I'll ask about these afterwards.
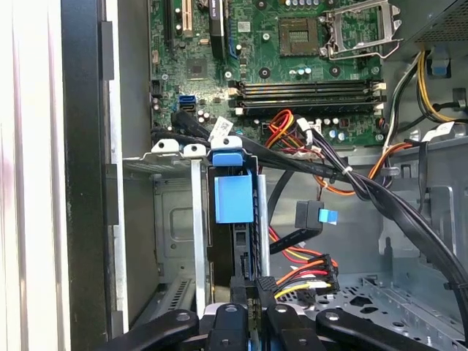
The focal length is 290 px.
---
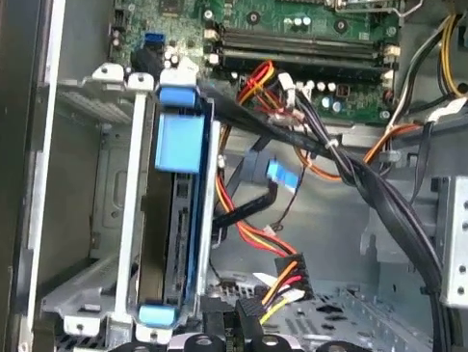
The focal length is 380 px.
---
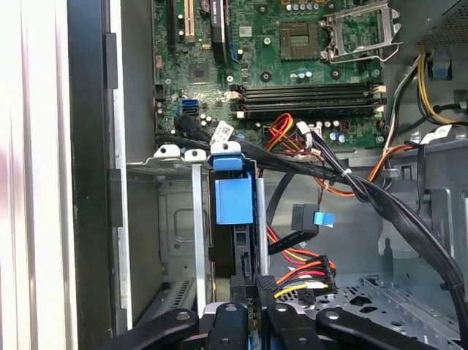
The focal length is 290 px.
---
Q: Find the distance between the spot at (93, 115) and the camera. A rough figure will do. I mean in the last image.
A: The spot at (93, 115) lies at roughly 154 mm from the camera.
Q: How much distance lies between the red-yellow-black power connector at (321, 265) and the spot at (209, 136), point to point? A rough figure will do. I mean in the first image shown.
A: A string stretched from the red-yellow-black power connector at (321, 265) to the spot at (209, 136) would measure 128 mm.
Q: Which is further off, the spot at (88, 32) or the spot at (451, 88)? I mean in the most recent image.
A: Checking the spot at (88, 32) against the spot at (451, 88), the farther from the camera turns out to be the spot at (451, 88).
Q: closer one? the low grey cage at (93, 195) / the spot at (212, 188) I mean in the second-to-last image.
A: Between the low grey cage at (93, 195) and the spot at (212, 188), the one closer to the camera is the spot at (212, 188).
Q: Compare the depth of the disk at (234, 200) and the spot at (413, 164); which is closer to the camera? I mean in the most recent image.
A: Weighing the disk at (234, 200) against the spot at (413, 164) for camera distance, the nearer is the disk at (234, 200).
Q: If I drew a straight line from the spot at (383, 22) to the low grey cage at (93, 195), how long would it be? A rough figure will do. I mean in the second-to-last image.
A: The real-world distance between the spot at (383, 22) and the low grey cage at (93, 195) is approximately 291 mm.
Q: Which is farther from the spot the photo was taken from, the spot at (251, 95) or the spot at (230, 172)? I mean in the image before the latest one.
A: Of the pair the spot at (251, 95) and the spot at (230, 172), the one farther out is the spot at (230, 172).
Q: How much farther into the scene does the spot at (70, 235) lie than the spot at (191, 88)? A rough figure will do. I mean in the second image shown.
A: Relative to the spot at (191, 88), the spot at (70, 235) is further back by 84 mm.
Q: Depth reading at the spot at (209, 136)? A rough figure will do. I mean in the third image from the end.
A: The spot at (209, 136) is at a depth of 236 mm.
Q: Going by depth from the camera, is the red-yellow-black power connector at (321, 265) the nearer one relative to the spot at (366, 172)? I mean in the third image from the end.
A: yes
